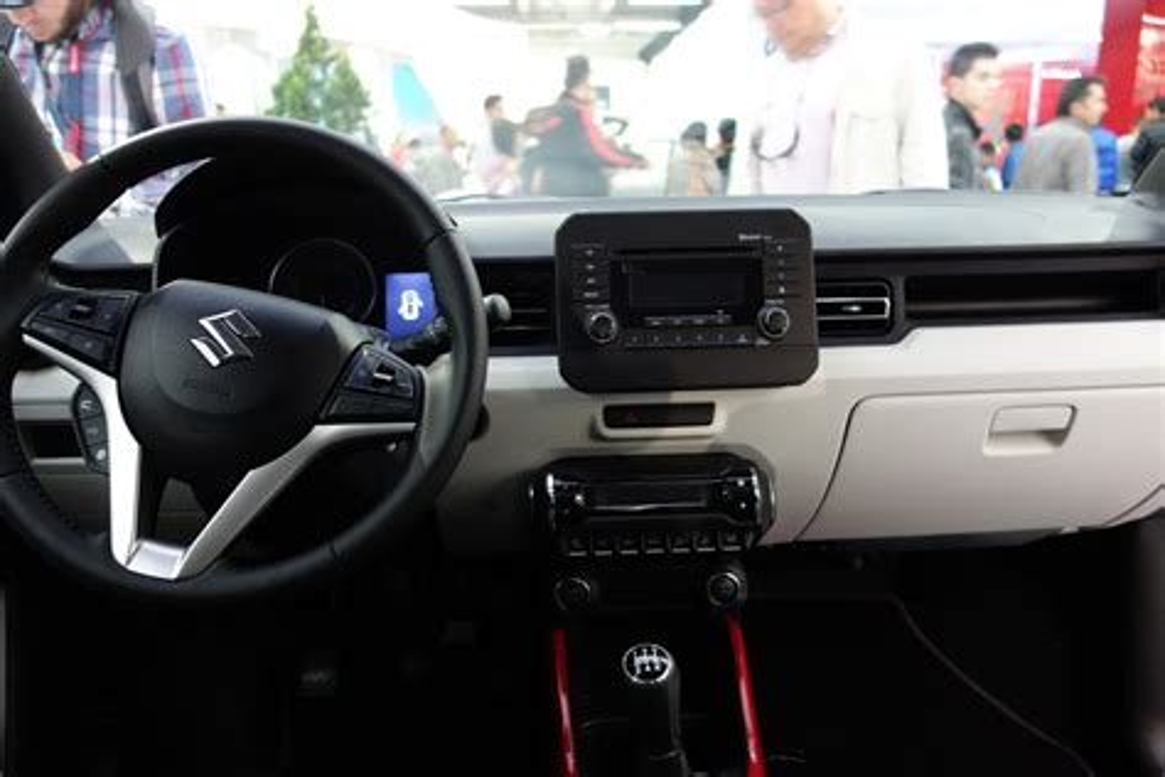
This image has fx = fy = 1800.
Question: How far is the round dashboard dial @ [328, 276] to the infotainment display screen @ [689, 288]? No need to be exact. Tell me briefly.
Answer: 35 centimetres or so.

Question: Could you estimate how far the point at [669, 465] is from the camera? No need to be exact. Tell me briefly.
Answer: Depth: 182 centimetres.

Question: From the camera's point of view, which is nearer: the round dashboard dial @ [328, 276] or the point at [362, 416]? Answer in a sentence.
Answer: The nearer one is the point at [362, 416].

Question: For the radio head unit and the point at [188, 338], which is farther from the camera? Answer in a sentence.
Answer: The radio head unit is the more distant one.

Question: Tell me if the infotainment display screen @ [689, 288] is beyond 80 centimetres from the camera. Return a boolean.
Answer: true

